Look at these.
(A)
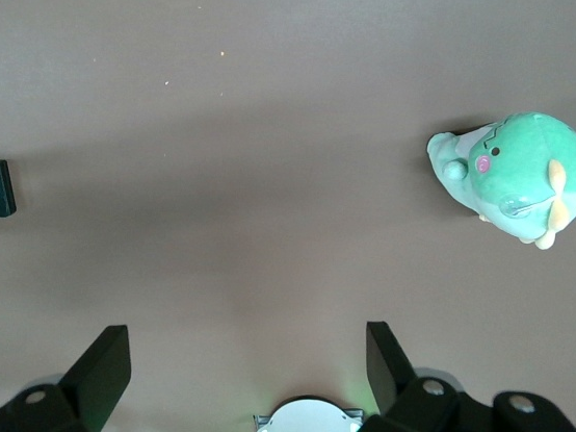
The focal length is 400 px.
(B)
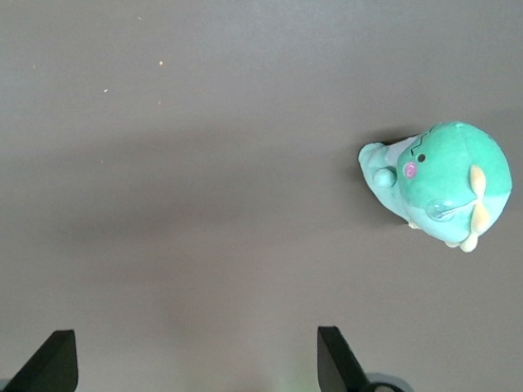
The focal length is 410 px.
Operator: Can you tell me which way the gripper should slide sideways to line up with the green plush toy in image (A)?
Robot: right
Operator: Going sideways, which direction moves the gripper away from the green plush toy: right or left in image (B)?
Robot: left
